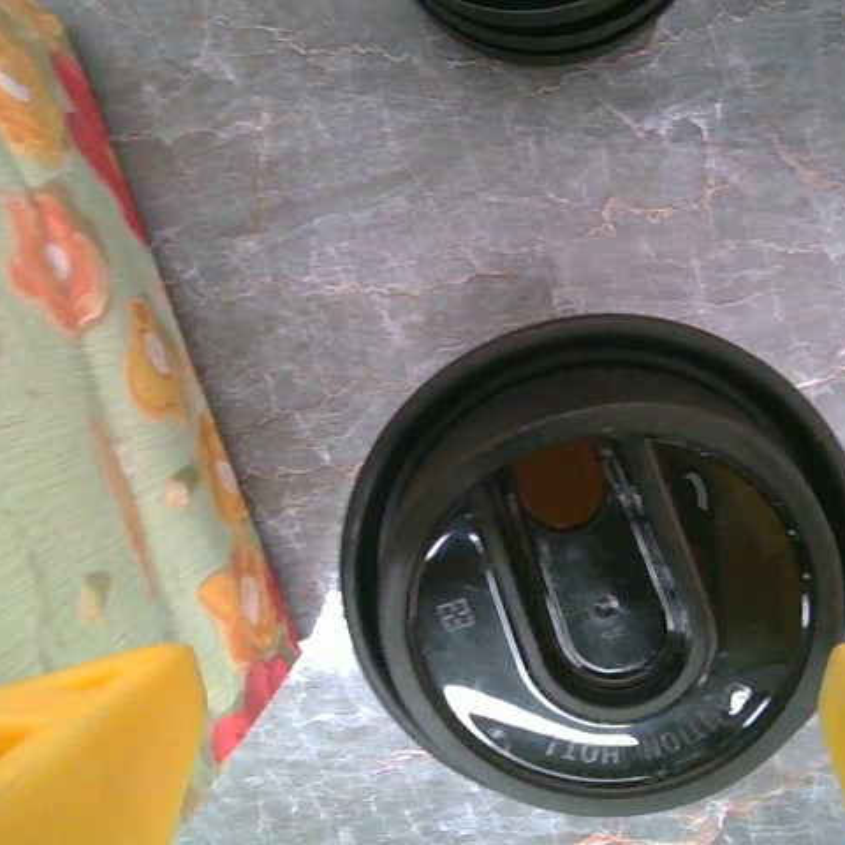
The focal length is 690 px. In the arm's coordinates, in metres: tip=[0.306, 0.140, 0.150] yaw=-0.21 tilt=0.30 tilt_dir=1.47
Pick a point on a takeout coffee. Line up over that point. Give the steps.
Takeout coffee: at (601, 564)
Going straight down, the gripper lands at: (516, 628)
Offset right in the image ≈ 0.013 m
Offset up in the image ≈ 0.009 m
Image right, in the arm's axes = (cos(yaw), sin(yaw)) = (cos(-0.21), sin(-0.21)) = (0.978, -0.208)
Image up, in the arm's axes = (-sin(yaw), cos(yaw)) = (0.208, 0.978)
Move = offset right × image right + offset up × image up = 0.013 × (0.978, -0.208) + 0.009 × (0.208, 0.978) = (0.015, 0.006) m
New position = tip + move = (0.306, 0.140) + (0.015, 0.006) = (0.321, 0.146) m
Length of the move = √(0.015² + 0.006²) = 0.016 m
Lined up to begin with (within 0.02 m)? 0.016 < 0.02, so yes
